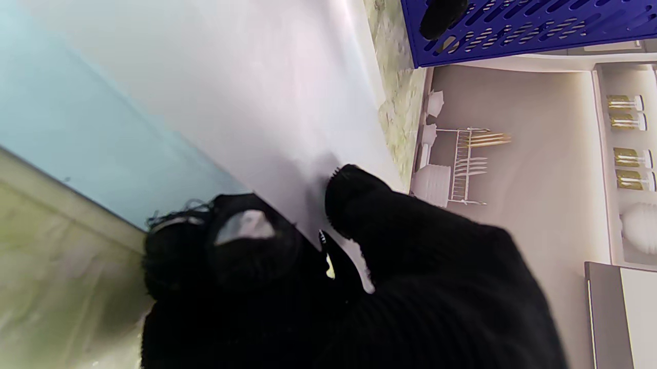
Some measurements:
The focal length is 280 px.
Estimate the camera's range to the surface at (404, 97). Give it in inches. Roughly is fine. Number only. 17
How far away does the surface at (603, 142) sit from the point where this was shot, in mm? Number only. 568
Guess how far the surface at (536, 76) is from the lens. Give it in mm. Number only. 705
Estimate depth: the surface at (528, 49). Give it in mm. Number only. 420
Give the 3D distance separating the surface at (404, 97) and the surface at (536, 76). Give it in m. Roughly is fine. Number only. 0.52
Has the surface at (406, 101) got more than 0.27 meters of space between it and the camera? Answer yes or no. Yes.
